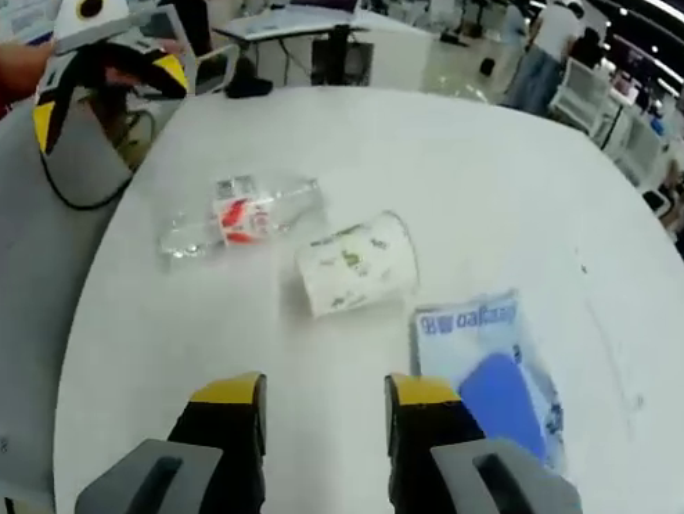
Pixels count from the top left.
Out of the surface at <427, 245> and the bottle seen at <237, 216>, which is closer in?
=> The bottle seen at <237, 216>
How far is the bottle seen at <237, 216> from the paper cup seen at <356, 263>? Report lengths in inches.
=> 4.3 in
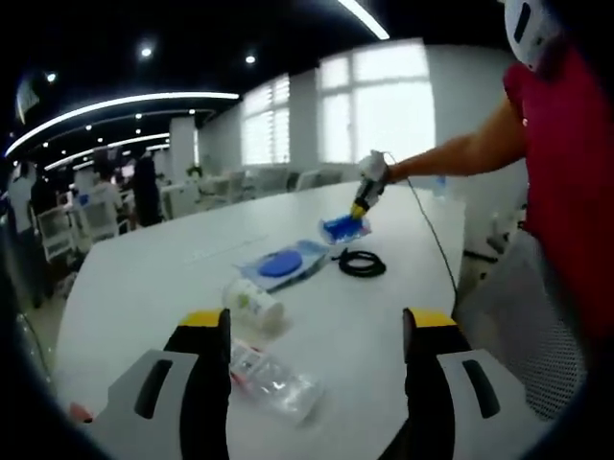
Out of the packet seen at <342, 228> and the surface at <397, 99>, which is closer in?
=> The packet seen at <342, 228>
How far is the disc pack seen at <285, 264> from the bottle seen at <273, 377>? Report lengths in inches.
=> 11.8 in
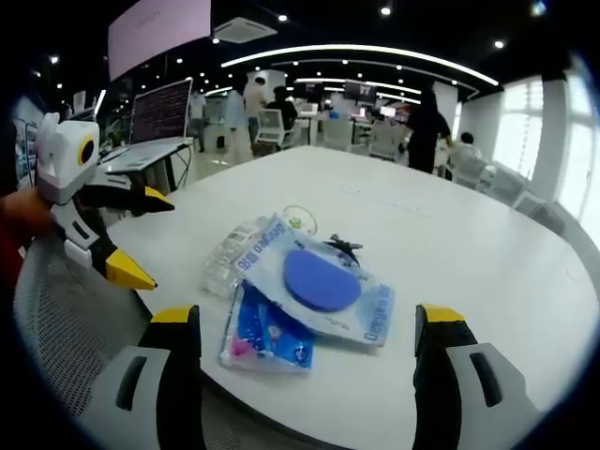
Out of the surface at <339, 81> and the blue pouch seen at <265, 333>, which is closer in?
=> The blue pouch seen at <265, 333>
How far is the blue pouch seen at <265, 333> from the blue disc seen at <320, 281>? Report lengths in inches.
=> 3.8 in
